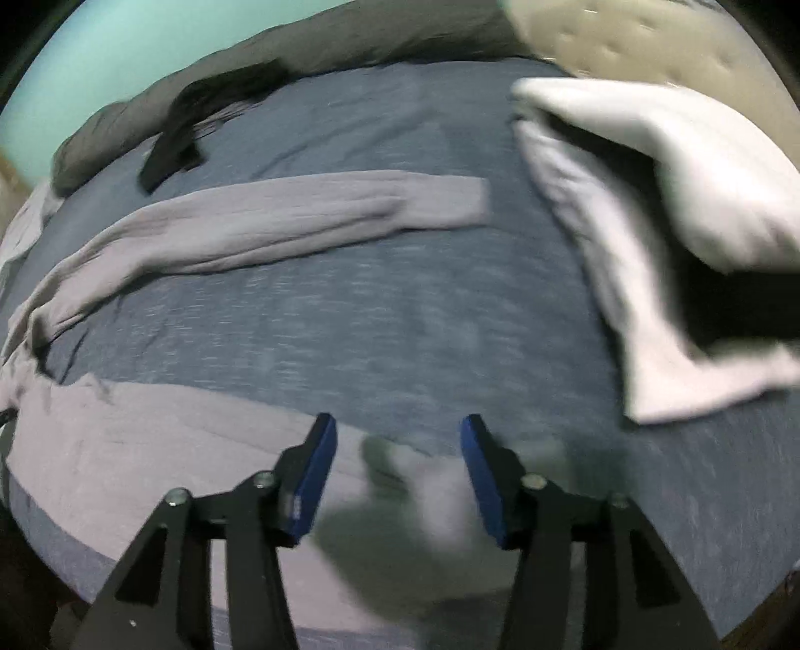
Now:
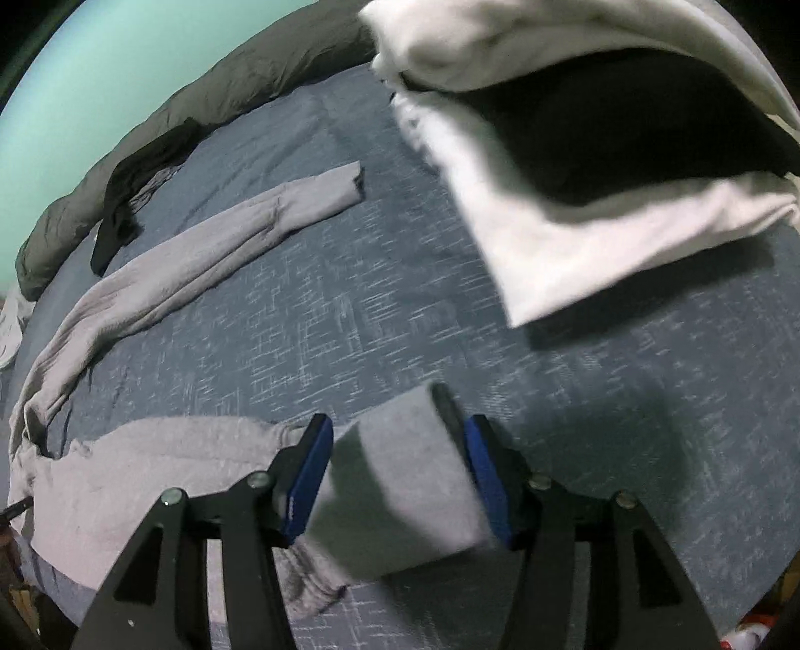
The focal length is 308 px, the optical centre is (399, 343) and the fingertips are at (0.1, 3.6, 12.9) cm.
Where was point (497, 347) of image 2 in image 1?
[598, 419]
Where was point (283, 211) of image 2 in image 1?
[402, 204]
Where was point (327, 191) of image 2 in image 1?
[452, 201]
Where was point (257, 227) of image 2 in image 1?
[370, 211]
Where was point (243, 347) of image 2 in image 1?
[345, 344]
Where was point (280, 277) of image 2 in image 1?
[391, 276]
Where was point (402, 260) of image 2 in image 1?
[526, 309]
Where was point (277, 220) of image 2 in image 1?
[395, 212]
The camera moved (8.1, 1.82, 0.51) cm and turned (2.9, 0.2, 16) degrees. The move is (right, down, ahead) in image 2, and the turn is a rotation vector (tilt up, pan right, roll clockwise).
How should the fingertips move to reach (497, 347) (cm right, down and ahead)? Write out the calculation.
In image 1: (598, 419)
Lens distortion: too large to triangulate
Depth ≈ 15.7 cm
Right of the camera ≈ 5.2 cm
Down from the camera ≈ 0.2 cm
Offset = (right, down, depth) - fingertips = (5.2, 0.2, 15.7) - (0.1, 3.6, 12.9) = (5.1, -3.4, 2.8) cm
If I closed now, would that point be between the fingertips? no
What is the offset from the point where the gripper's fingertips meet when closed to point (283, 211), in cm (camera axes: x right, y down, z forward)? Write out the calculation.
In image 1: (402, 204)
Lens distortion: too large to triangulate
Depth ≈ 27.4 cm
Right of the camera ≈ -11.7 cm
Down from the camera ≈ -13.3 cm
Offset = (right, down, depth) - fingertips = (-11.7, -13.3, 27.4) - (0.1, 3.6, 12.9) = (-11.8, -16.9, 14.5) cm
If I closed now, would that point be between the fingertips? no
